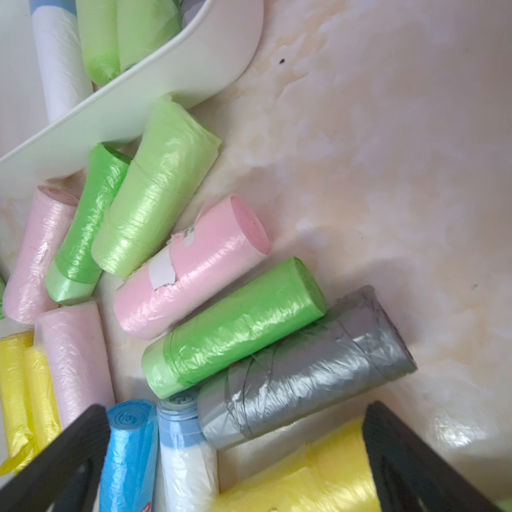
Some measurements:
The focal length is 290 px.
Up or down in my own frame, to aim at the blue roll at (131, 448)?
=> down
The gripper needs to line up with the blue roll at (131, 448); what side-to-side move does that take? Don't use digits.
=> left: nine centimetres
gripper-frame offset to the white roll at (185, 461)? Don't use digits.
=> left: three centimetres, then down: fourteen centimetres, then forward: seven centimetres
